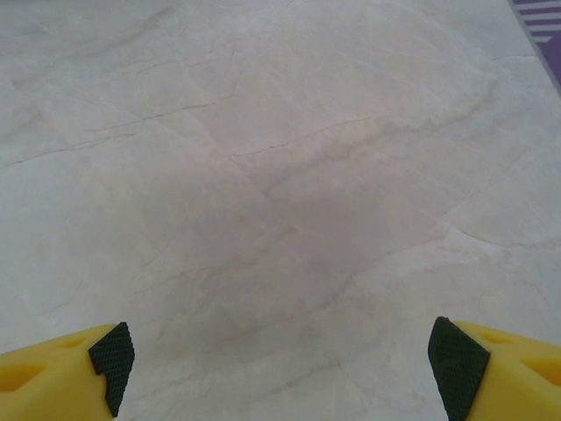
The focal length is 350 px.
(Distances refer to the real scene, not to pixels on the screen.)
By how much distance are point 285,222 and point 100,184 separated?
0.091m

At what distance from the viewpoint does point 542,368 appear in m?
0.070

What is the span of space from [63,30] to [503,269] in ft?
0.892

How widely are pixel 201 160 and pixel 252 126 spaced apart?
1.33 inches

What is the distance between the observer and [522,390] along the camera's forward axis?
2.37 inches

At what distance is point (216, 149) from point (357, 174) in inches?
2.99

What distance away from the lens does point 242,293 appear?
0.158 metres

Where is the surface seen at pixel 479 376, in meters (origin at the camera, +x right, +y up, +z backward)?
(0.043, -0.035, -0.072)

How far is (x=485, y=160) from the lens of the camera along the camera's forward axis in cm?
20.2

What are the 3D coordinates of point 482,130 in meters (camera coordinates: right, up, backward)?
(0.126, 0.050, -0.209)

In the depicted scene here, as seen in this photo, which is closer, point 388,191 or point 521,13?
point 388,191

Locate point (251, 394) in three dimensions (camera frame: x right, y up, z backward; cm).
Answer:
(-1.1, -7.7, -14.5)

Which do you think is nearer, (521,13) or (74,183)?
(74,183)

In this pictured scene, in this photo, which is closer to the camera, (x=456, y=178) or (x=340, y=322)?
(x=340, y=322)

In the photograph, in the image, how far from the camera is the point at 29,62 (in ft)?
0.589

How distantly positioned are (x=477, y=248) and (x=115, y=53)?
8.81 inches

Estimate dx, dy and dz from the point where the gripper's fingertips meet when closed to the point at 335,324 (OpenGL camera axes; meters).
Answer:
(0.026, -0.017, -0.066)

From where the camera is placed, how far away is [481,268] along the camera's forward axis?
7.04 inches

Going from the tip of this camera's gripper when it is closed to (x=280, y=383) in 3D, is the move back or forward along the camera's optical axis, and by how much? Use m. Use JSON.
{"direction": "forward", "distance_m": 0.055}

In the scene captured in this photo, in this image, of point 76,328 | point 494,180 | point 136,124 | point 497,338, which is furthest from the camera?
point 494,180

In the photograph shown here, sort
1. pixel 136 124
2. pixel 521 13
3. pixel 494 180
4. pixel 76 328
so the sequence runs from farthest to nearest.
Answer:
1. pixel 521 13
2. pixel 494 180
3. pixel 136 124
4. pixel 76 328

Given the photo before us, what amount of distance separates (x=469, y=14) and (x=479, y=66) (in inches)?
1.79

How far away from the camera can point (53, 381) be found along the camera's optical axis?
0.064 m

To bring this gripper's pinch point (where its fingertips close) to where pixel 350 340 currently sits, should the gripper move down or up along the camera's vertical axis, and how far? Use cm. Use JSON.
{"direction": "down", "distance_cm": 2.4}

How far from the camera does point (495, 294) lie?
0.575ft

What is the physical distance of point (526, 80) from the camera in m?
0.228

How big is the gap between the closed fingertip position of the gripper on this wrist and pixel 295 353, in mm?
67
